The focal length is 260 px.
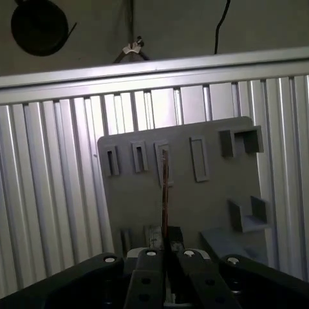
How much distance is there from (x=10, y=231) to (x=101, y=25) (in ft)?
3.341

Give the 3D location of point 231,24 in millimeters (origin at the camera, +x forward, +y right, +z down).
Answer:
(1152, 346, -583)

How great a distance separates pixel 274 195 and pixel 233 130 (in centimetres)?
12.5

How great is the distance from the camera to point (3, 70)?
3.561 feet

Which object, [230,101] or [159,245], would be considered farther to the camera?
[230,101]

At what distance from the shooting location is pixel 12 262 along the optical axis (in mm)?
327

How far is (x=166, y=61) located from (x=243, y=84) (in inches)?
4.26

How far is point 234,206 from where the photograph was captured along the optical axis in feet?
1.065

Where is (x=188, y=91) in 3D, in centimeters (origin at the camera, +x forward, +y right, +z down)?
(34.0, 4.4, -8.4)

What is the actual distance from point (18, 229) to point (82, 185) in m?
0.103

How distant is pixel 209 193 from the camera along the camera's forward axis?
342 millimetres

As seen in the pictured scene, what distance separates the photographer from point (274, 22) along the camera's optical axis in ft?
3.836

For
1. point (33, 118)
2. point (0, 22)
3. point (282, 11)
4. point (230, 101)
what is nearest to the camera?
point (33, 118)

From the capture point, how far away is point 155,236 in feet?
0.482

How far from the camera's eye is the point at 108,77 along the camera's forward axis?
0.330 m

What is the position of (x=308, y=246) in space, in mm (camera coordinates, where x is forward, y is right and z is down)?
(366, 219, 130)

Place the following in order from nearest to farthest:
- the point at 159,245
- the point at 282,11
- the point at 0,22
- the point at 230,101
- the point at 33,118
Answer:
the point at 159,245 < the point at 33,118 < the point at 230,101 < the point at 0,22 < the point at 282,11

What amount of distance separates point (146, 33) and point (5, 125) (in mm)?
942

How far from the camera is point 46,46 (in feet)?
3.519

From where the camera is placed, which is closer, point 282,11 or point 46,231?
point 46,231

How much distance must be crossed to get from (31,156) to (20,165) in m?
0.019

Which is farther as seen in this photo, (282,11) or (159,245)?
(282,11)

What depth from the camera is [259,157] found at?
13.91 inches
